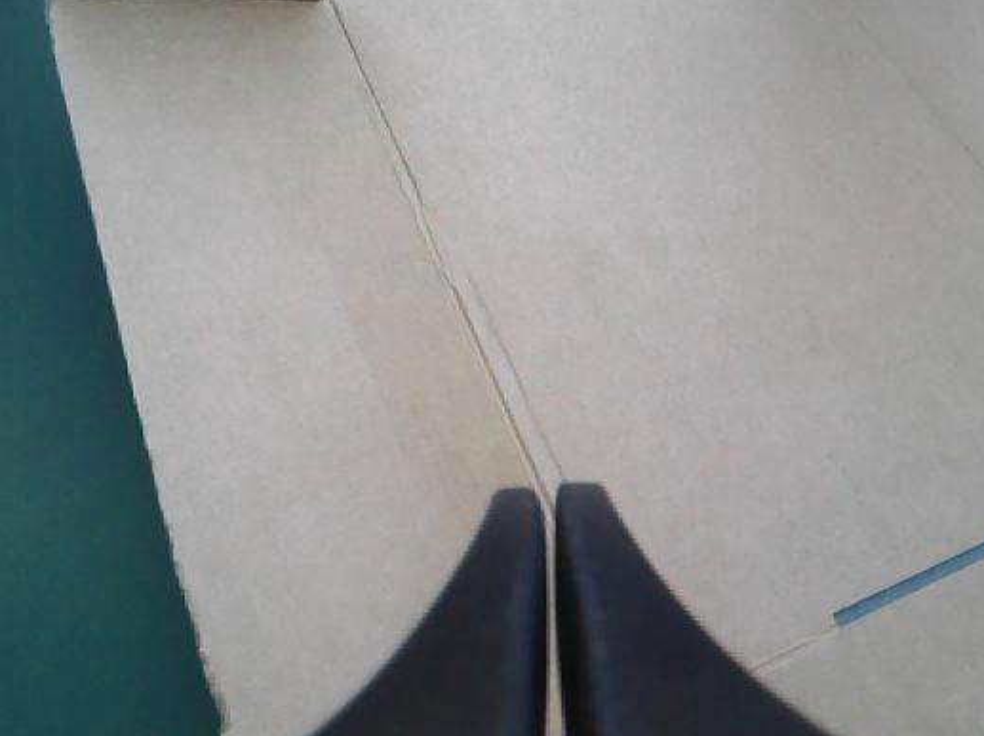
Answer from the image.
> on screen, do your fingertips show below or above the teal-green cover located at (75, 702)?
In the 2D image, the fingertips are above the teal-green cover located at (75, 702).
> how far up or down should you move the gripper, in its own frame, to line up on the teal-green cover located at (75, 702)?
Move 12.2 cm down.
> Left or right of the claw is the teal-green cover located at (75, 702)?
Confirmed: left.
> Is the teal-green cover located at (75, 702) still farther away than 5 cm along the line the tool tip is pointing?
yes
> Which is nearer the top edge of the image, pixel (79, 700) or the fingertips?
The fingertips are nearer the top of the image than pixel (79, 700).
